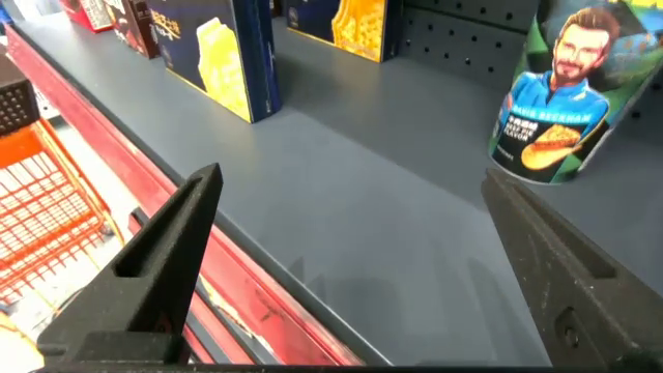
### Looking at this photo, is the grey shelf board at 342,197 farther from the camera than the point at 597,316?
Yep.

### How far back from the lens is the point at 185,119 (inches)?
12.5 inches.

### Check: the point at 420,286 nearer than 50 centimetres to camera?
Yep.

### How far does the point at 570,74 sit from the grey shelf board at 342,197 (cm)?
16.1 centimetres.

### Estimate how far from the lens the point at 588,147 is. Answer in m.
0.232 metres.

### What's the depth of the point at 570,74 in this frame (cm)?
20.4 centimetres.

